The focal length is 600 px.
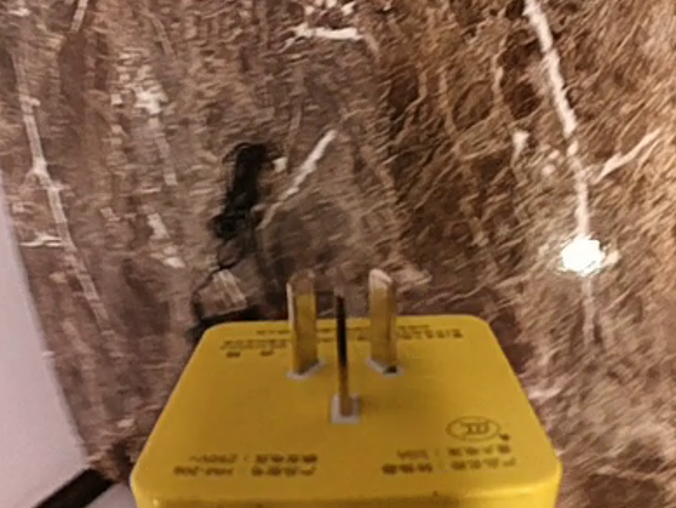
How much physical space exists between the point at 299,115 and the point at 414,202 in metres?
0.080

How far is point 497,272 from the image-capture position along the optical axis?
298 millimetres

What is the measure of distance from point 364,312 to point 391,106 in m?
0.121

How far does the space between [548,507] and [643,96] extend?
0.220 meters

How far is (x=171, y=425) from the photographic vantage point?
3.32 inches

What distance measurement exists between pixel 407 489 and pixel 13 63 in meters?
0.512

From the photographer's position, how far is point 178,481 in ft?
0.238

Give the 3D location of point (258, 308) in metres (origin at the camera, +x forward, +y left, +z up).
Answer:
(0.392, 0.053, -0.036)

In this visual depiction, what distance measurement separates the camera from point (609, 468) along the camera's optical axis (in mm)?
300

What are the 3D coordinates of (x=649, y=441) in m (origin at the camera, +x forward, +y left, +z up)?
(0.283, -0.169, -0.100)

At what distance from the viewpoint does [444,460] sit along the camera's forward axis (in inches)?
2.95

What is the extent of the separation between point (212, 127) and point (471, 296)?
0.185 m

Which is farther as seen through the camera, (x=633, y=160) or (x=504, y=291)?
(x=504, y=291)

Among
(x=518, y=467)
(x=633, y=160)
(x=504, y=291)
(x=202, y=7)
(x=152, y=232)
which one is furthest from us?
(x=152, y=232)

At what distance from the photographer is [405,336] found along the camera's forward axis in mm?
108

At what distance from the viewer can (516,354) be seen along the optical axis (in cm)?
30.8

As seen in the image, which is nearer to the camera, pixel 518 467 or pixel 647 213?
pixel 518 467

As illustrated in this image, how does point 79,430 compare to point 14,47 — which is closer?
point 14,47

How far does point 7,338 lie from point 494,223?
52.9 centimetres

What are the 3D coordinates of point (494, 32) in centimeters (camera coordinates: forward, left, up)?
(25.8, -7.2, 10.3)

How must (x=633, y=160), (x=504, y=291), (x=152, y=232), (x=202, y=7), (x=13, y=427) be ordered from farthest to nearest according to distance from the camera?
(x=13, y=427)
(x=152, y=232)
(x=202, y=7)
(x=504, y=291)
(x=633, y=160)

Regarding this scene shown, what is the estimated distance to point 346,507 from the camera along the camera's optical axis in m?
0.069

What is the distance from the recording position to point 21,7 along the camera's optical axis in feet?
1.370
